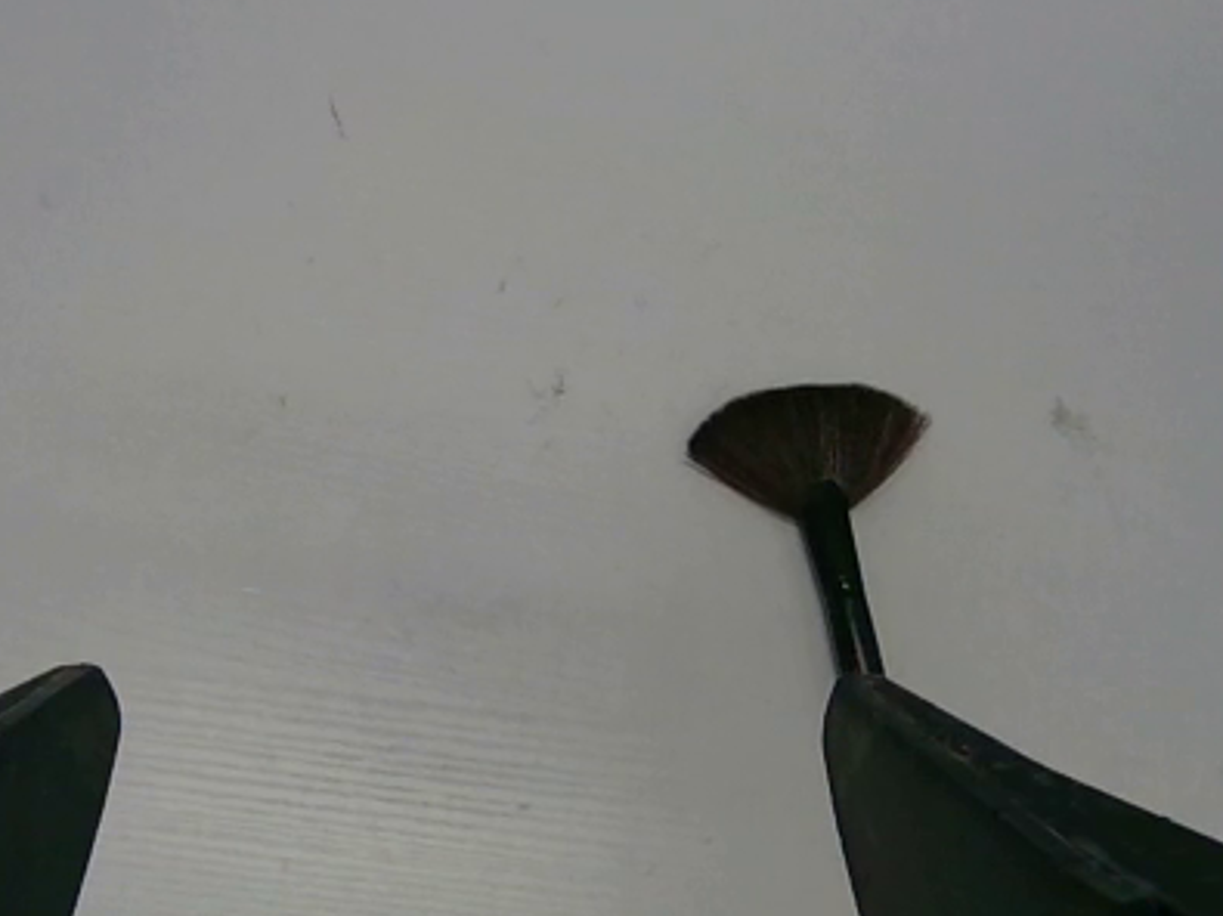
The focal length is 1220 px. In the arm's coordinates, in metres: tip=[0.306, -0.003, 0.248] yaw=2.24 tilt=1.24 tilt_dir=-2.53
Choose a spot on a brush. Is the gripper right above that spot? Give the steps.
Brush: pixel (806, 447)
Where the gripper would land: (385, 876)
Error right in the image ≈ 0.139 m
Error up in the image ≈ 0.145 m
Image right, in the arm's axes = (cos(yaw), sin(yaw)) = (cos(2.24), sin(2.24)) = (-0.620, 0.784)
Image up, in the arm's axes = (-sin(yaw), cos(yaw)) = (-0.784, -0.620)
Move = error right × image right + error up × image up = 0.139 × (-0.620, 0.784) + 0.145 × (-0.784, -0.620) = (-0.200, 0.019) m
Target = tip + move = (0.306, -0.003) + (-0.200, 0.019) = (0.106, 0.016) m
Length of the move = √((-0.200)² + 0.019²) = 0.201 m
Lined up (within 0.02 m)? 0.201 ≥ 0.02, so no
